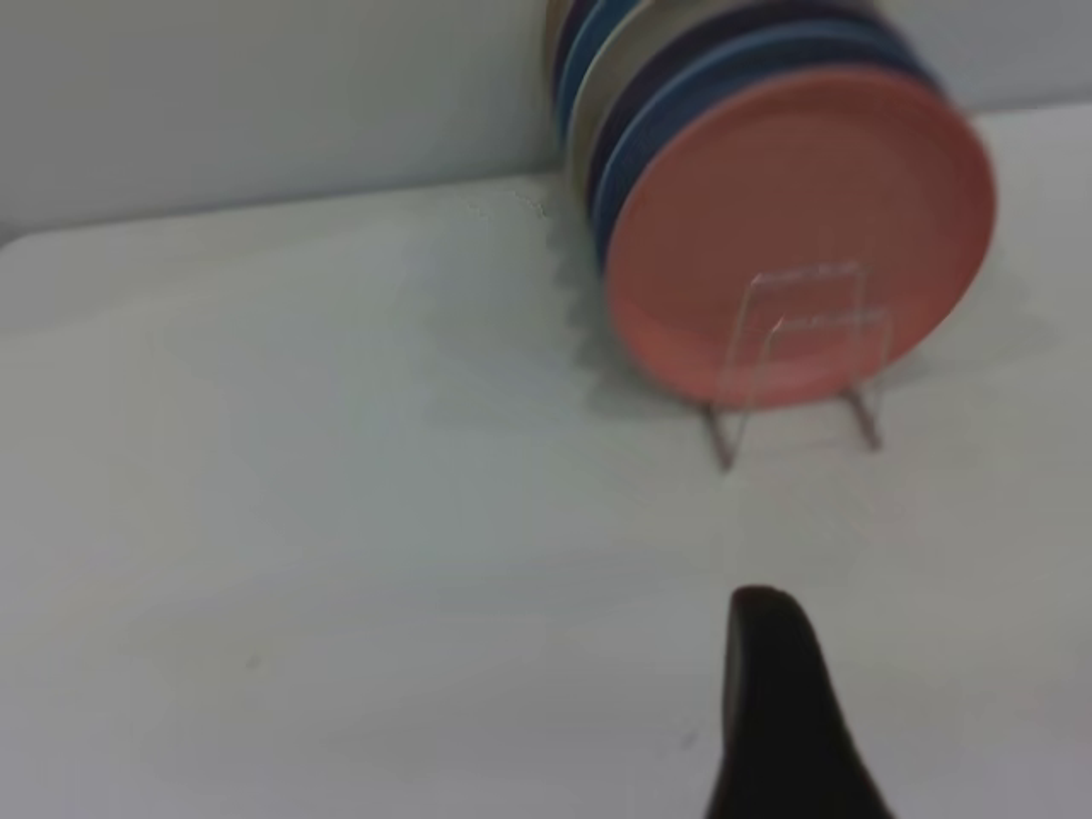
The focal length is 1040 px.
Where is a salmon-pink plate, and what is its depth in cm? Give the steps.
Position in the image: (824, 169)
Endpoints: (629, 351), (968, 125)
Size in pixels = sqrt((968 - 629)^2 + (351 - 125)^2) = 407 px
Real size: about 19.4 cm
Depth = focal length * real size / size in pixels = 1040 * 19.4 / 407 = 49.6 cm
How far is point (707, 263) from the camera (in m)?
0.541
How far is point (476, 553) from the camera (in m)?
0.546
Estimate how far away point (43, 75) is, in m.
0.660
